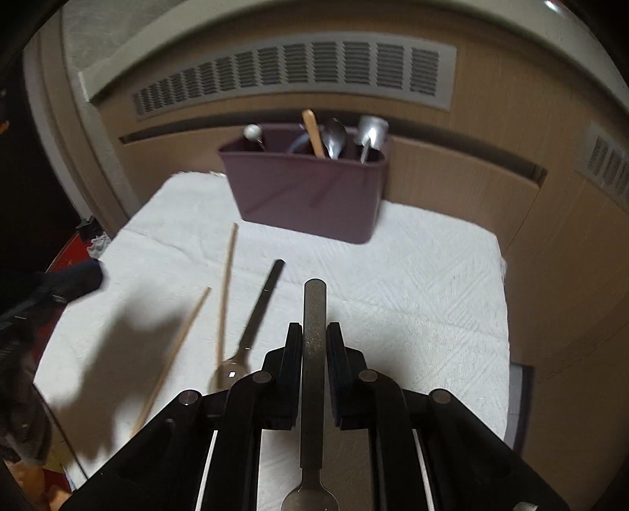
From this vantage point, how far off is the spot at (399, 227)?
28.9 cm, roughly.
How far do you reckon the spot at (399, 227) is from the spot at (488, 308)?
Best guess: 14.8 cm.
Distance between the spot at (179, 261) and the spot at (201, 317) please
Estimated: 9.5 cm.
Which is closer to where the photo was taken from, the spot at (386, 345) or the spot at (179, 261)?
I'd say the spot at (386, 345).
